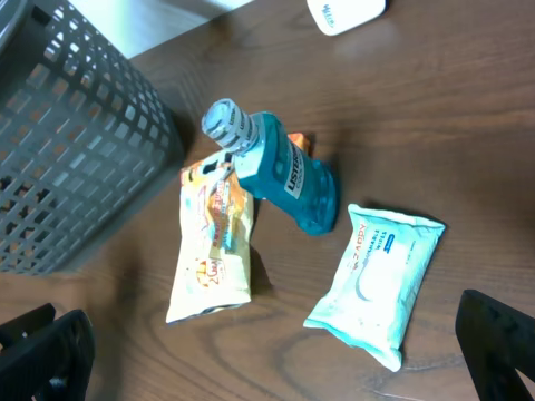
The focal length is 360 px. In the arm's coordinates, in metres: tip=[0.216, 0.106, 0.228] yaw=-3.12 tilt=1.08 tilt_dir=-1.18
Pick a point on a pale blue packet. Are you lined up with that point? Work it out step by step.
Pale blue packet: pixel (363, 310)
Where the gripper would land if it went straight down: (443, 385)
Gap right in the picture ≈ -0.043 m
Gap up in the picture ≈ 0.055 m
Picture right, in the arm's axes = (cos(yaw), sin(yaw)) = (cos(-3.12), sin(-3.12)) = (-1.000, -0.022)
Picture up, in the arm's axes = (-sin(yaw), cos(yaw)) = (0.022, -1.000)
Move = gap right × picture right + gap up × picture up = -0.043 × (-1.000, -0.022) + 0.055 × (0.022, -1.000) = (0.044, -0.054) m
Goal = tip + move = (0.216, 0.106) + (0.044, -0.054) = (0.260, 0.052) m
Distance to move = √(0.044² + (-0.054)²) = 0.070 m
Lined up (within 0.02 m)? 0.070 ≥ 0.02, so no
